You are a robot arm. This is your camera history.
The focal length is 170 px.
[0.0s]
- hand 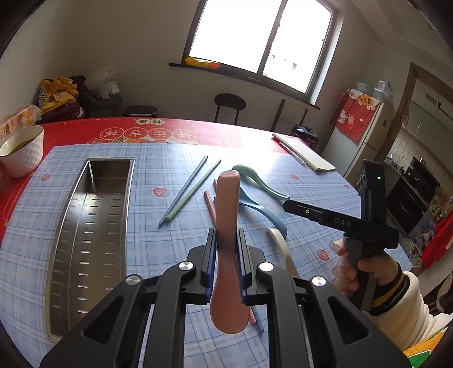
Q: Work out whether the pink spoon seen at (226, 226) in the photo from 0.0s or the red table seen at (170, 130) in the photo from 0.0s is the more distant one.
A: the red table
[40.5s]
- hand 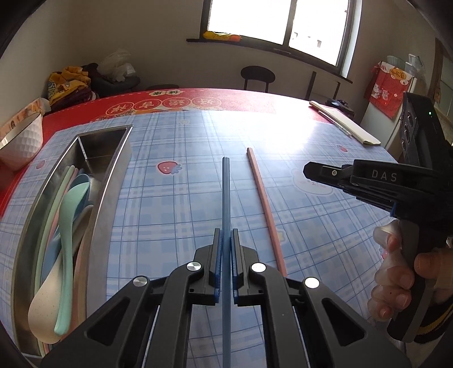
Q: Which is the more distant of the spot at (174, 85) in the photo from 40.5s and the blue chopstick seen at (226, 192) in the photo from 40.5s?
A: the spot at (174, 85) in the photo from 40.5s
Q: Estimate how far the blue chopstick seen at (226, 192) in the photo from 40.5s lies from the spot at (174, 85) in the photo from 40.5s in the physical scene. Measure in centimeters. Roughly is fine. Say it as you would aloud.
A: one hundred fourteen centimetres
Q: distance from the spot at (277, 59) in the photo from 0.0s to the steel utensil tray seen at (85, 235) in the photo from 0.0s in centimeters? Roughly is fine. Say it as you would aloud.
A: one hundred eighty-two centimetres
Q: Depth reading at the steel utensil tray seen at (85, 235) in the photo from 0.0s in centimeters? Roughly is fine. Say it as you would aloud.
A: seventeen centimetres
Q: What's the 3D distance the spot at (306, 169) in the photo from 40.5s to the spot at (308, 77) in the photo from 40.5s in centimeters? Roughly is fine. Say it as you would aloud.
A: one hundred forty-eight centimetres
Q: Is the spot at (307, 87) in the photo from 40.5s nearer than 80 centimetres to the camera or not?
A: nope
